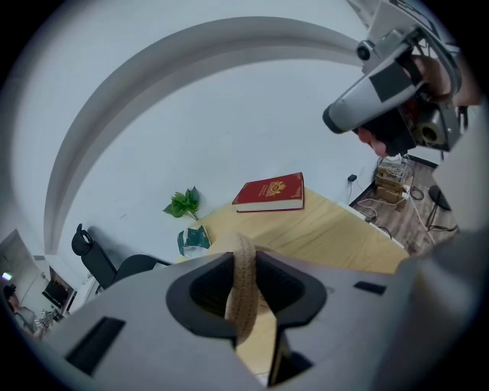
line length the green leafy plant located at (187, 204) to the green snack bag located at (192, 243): 8in
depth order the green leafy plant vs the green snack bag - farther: the green leafy plant
